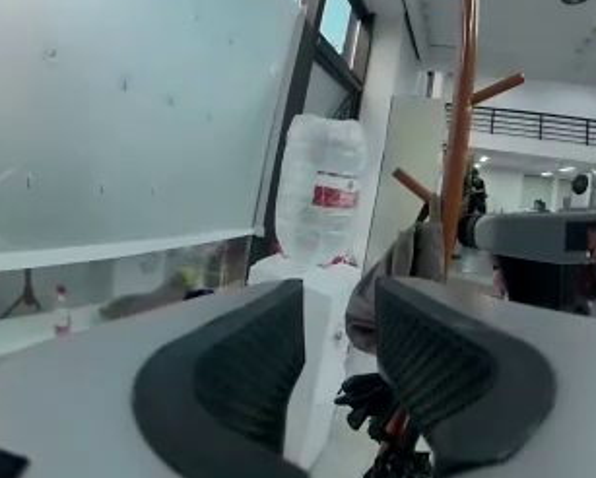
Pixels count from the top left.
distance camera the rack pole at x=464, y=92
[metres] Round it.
0.37
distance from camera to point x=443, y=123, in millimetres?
1952
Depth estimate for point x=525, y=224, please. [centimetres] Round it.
16
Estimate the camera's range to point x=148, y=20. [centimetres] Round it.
69
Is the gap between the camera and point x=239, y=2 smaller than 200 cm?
yep
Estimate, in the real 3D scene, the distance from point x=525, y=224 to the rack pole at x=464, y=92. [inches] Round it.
13
